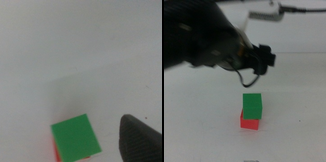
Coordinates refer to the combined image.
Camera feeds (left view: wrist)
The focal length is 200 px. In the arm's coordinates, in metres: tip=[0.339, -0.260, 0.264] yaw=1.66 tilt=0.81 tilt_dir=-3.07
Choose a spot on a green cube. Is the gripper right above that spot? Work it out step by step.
Green cube: pixel (76, 137)
Going straight down, the gripper lands at: (60, 152)
Error right in the picture ~ 0.019 m
Error up in the picture ~ 0.014 m
Picture right, in the arm's axes = (cos(yaw), sin(yaw)) = (cos(1.66), sin(1.66)) = (-0.089, 0.996)
Picture up, in the arm's axes = (-sin(yaw), cos(yaw)) = (-0.996, -0.089)
Move = error right * picture right + error up * picture up = 0.019 * (-0.089, 0.996) + 0.014 * (-0.996, -0.089) = (-0.016, 0.018) m
Target = tip + move = (0.339, -0.260) + (-0.016, 0.018) = (0.323, -0.242) m
Length of the move = sqrt((-0.016)**2 + 0.018**2) = 0.024 m
Lined up (within 0.02 m)? 0.024 >= 0.02, so no
